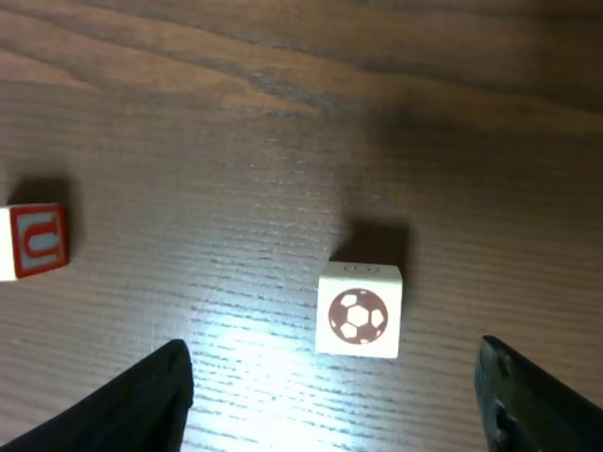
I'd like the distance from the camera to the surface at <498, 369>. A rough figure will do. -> around 8 centimetres
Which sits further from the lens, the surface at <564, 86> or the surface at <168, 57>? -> the surface at <168, 57>
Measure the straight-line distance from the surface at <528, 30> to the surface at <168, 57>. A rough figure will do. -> around 15 centimetres
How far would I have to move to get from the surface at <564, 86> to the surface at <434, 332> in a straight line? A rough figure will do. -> around 11 centimetres
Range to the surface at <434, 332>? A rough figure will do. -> around 17 centimetres
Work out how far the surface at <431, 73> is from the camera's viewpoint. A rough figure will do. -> around 16 centimetres
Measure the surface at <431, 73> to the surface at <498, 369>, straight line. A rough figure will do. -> around 13 centimetres
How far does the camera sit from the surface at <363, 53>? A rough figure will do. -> around 17 centimetres
